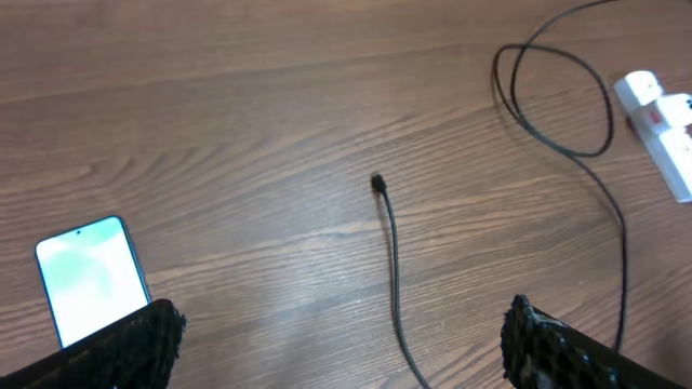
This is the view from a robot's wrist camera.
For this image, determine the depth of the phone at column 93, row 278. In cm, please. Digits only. 31.8
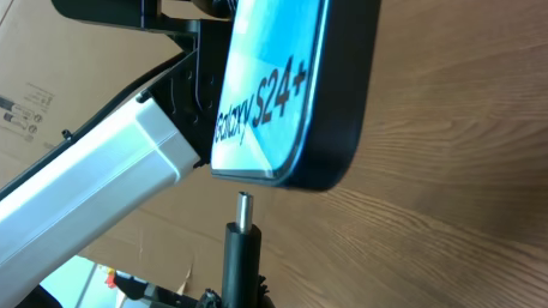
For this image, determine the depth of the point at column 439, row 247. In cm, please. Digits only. 43.4
